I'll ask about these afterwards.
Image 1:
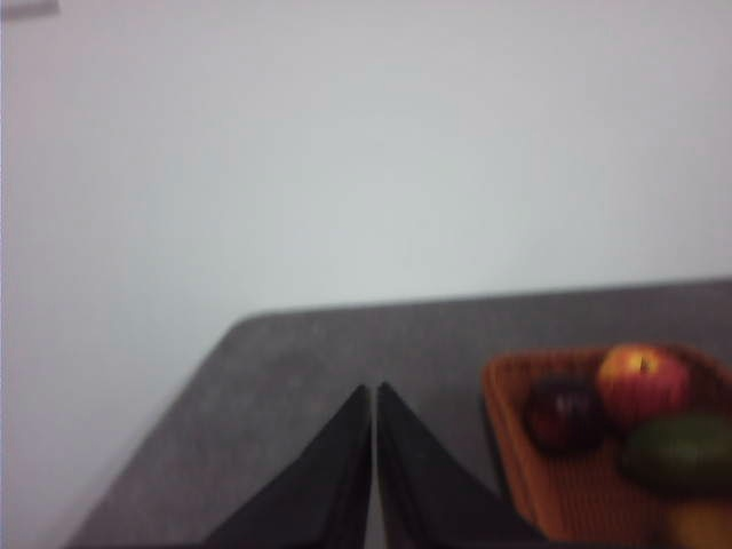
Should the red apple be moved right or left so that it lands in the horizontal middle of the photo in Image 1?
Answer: Left.
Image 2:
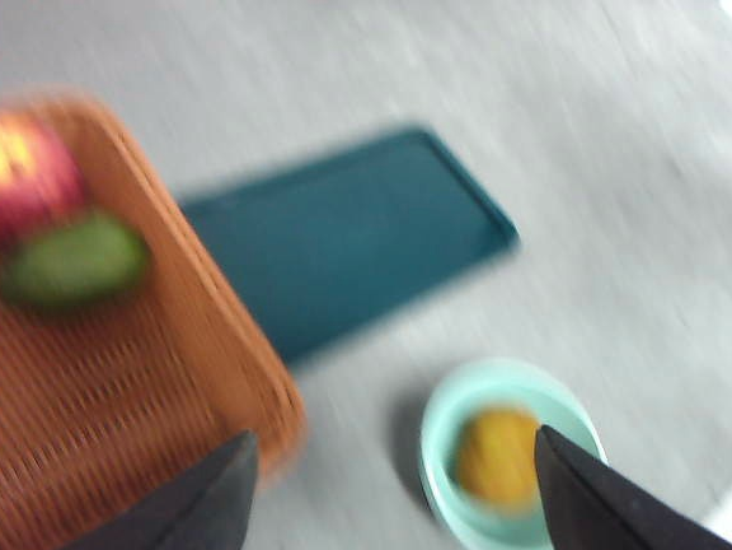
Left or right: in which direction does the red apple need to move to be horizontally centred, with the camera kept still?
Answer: Right.
